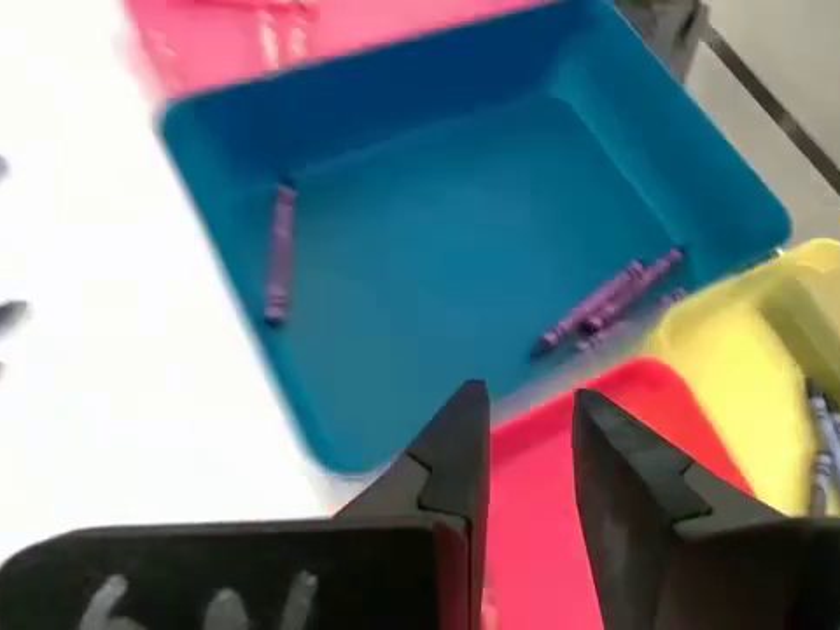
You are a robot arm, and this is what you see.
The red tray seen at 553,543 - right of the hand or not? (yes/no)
yes
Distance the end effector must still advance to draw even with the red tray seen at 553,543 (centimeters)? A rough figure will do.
10 cm
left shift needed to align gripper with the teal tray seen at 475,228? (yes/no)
yes
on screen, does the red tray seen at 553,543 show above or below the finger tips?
below
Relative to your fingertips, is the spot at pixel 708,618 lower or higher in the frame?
lower
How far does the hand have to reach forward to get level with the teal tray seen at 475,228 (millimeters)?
228 mm
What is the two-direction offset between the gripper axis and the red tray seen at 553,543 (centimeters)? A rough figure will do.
2 cm right / 12 cm down
